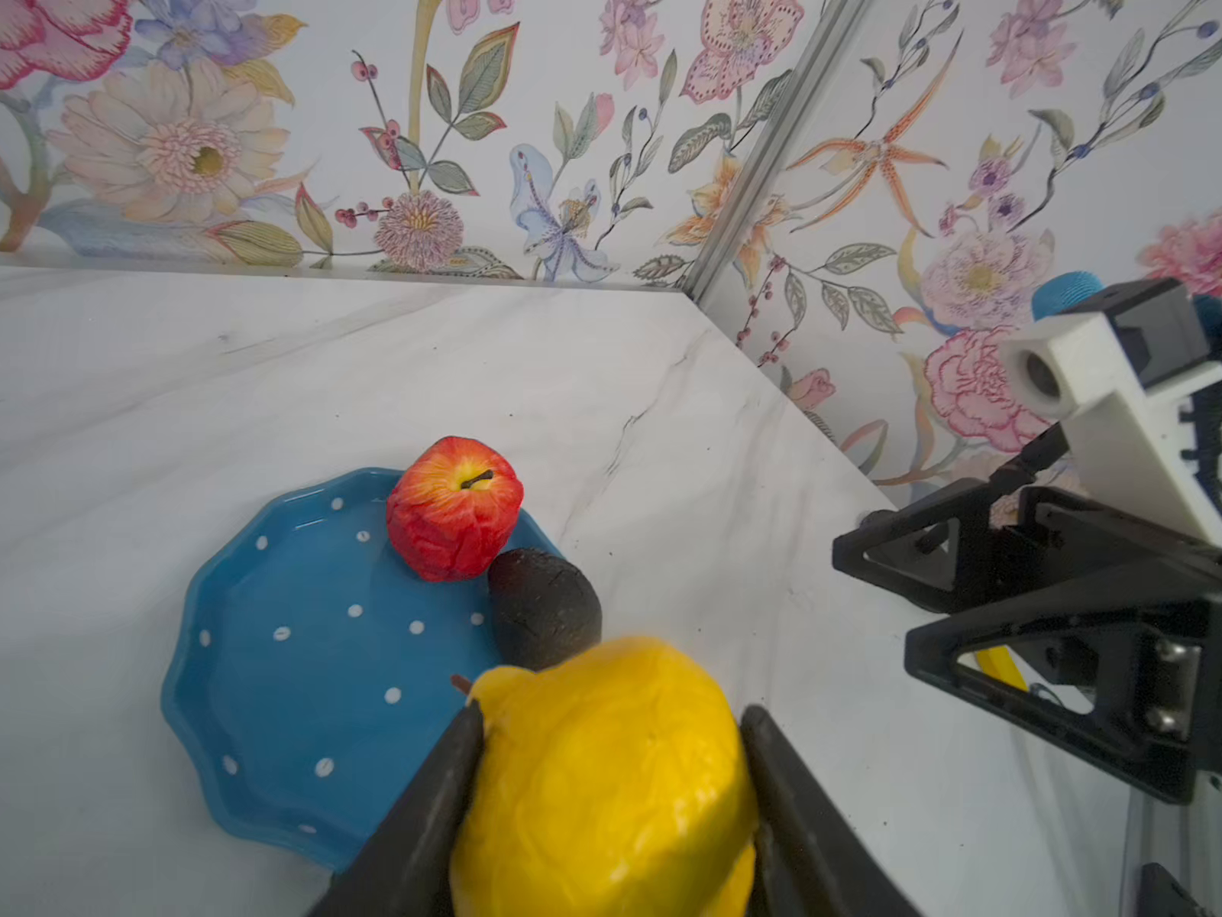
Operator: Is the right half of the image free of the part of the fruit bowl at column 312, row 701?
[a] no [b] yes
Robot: b
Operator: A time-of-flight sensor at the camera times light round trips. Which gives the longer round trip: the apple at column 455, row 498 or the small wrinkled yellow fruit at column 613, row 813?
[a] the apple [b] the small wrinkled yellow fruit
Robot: a
